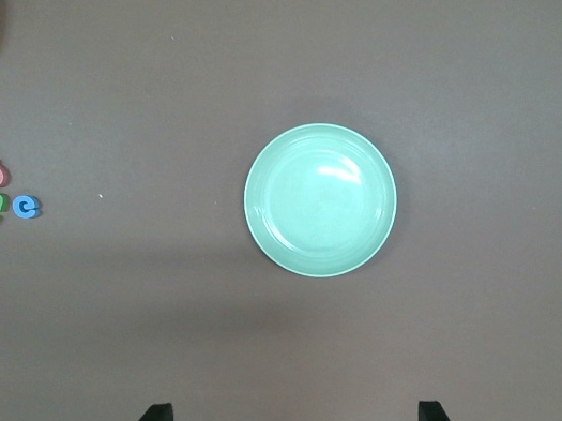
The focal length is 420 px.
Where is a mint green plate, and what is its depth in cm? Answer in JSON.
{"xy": [319, 186], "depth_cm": 55.6}
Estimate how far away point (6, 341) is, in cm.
60.5
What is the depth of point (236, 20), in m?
0.53
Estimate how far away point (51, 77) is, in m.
0.54
